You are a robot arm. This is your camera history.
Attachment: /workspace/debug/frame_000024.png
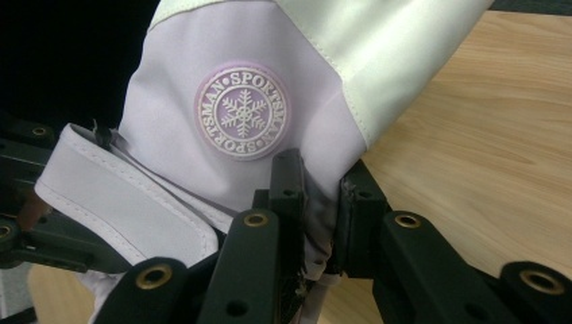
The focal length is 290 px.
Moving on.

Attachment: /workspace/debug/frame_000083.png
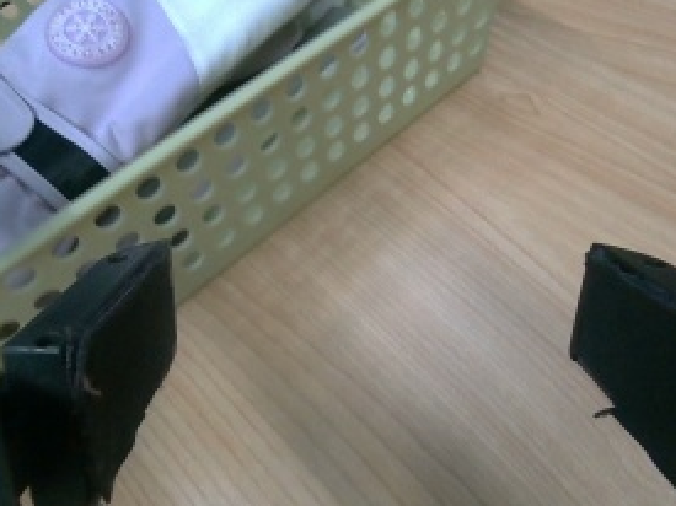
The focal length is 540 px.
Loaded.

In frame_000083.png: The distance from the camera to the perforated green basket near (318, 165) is 8.8 inches.
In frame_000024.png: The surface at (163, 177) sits 4.0 inches from the camera.
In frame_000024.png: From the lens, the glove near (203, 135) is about 3.7 inches away.
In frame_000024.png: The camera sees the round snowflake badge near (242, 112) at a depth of 3.6 inches.
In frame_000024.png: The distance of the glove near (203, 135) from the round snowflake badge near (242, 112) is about 0.6 inches.
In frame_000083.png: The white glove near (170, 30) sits 8.0 inches from the camera.
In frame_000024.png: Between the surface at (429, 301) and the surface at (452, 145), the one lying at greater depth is the surface at (452, 145).
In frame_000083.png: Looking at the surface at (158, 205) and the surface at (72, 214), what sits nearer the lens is the surface at (72, 214).
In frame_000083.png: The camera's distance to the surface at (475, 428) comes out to 7.3 inches.
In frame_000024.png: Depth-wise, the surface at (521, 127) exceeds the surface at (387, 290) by 7.4 inches.
